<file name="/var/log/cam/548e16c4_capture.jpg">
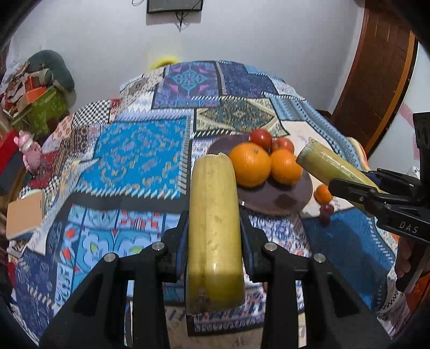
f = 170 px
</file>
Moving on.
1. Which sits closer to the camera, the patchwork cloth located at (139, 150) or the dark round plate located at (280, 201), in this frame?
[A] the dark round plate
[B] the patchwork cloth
A
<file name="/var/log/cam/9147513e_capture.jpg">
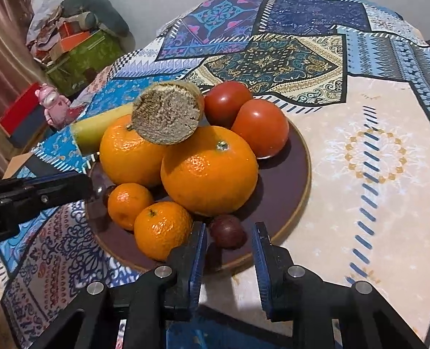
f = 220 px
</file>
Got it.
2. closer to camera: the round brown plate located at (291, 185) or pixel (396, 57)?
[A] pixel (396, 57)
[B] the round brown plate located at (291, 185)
B
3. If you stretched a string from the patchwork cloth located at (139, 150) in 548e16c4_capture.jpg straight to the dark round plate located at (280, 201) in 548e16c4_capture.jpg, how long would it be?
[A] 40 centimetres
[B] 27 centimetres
B
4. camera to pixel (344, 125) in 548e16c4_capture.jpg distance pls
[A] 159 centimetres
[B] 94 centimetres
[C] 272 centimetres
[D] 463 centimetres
A
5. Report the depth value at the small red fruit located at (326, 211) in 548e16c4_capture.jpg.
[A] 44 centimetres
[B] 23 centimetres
B
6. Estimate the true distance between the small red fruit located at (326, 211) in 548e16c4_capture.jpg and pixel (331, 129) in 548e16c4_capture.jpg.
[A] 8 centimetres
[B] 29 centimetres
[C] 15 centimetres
B
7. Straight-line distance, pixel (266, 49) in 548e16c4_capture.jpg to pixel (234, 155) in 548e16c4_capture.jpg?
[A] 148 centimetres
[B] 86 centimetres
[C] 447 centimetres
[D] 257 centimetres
A
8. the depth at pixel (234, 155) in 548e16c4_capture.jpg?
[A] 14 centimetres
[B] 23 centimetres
B
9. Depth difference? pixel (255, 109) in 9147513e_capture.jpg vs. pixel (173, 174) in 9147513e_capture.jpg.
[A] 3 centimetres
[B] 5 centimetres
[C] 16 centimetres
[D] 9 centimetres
A
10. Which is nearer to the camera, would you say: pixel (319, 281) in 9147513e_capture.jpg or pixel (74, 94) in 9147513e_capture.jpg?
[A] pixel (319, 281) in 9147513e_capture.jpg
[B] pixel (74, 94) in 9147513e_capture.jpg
A
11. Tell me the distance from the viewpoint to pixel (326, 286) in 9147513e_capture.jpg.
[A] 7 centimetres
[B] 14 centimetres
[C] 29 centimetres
A
